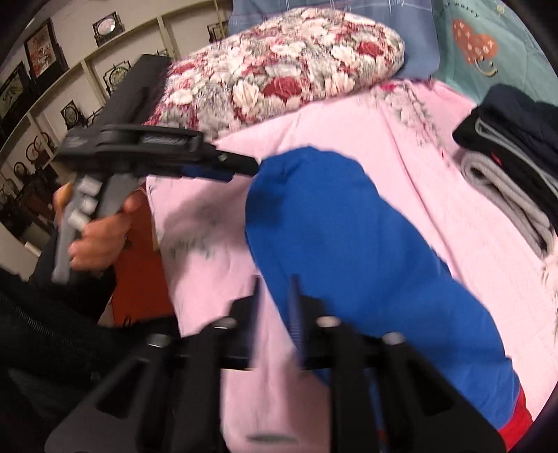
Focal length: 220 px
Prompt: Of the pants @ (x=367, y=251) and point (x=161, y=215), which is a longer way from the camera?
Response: point (x=161, y=215)

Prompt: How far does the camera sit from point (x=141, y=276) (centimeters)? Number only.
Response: 107.8

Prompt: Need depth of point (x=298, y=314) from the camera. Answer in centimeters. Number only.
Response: 8.8

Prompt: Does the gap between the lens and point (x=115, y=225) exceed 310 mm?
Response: no

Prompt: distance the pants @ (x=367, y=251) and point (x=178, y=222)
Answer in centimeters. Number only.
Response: 23.4

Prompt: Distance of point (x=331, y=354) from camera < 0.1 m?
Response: yes

